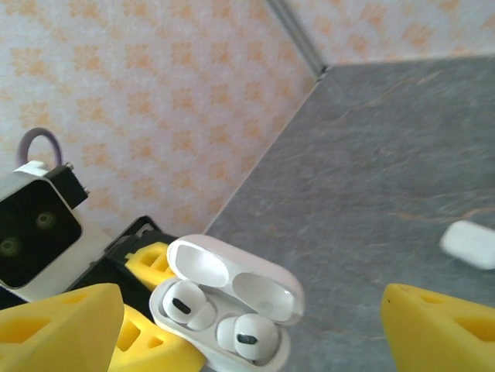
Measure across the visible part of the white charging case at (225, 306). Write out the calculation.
True span ~ 4.4 cm
Edge pixels: (205, 357), (248, 253)
Apparent span = sqrt((248 - 205)**2 + (357 - 253)**2) = 113 px
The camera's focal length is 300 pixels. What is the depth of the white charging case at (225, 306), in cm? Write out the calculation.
Distance = focal length * true span / apparent span = 300 * 4.4 / 113 = 11.7 cm
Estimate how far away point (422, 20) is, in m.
0.544
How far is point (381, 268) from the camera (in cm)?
40.4
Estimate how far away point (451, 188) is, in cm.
40.4
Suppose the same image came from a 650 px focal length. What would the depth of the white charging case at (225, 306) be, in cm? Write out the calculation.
Distance = focal length * true span / apparent span = 650 * 4.4 / 113 = 25.3 cm
